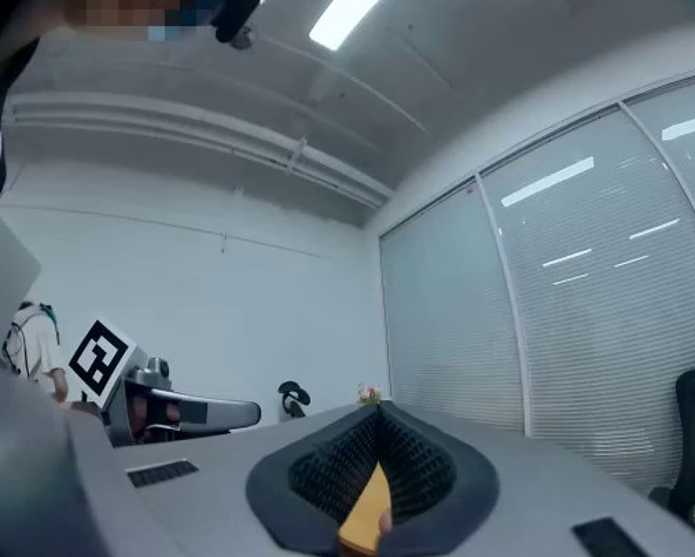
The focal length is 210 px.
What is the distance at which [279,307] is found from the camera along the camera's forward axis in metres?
1.850

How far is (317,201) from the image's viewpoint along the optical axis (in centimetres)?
251.5

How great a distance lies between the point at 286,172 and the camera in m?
1.960

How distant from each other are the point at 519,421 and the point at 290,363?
1758 millimetres

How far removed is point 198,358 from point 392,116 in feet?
10.361

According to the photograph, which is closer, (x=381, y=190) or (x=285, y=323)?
(x=285, y=323)

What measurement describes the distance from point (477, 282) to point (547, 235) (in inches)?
21.85

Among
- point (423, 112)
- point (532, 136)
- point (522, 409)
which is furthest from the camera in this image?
point (423, 112)

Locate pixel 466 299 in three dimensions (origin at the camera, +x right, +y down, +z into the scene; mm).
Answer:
(847, 139, 1330)

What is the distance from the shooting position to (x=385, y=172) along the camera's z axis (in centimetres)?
251.4

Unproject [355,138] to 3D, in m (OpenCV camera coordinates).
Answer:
(0.051, -1.665, 2.250)

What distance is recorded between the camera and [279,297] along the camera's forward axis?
1884 mm

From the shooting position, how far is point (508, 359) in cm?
97.5

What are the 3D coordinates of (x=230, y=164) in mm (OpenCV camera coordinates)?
(-1340, -1288, 2104)

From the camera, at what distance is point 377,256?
7.664 ft

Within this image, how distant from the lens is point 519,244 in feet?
3.470

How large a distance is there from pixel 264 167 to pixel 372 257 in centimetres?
169.0

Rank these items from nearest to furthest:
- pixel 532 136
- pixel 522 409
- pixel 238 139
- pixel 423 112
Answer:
1. pixel 522 409
2. pixel 532 136
3. pixel 238 139
4. pixel 423 112

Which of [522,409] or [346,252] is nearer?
[522,409]

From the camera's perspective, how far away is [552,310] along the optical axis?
82.0cm

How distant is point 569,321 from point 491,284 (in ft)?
1.783

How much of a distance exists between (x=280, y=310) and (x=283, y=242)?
27.32 inches

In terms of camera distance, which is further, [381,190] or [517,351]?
[381,190]
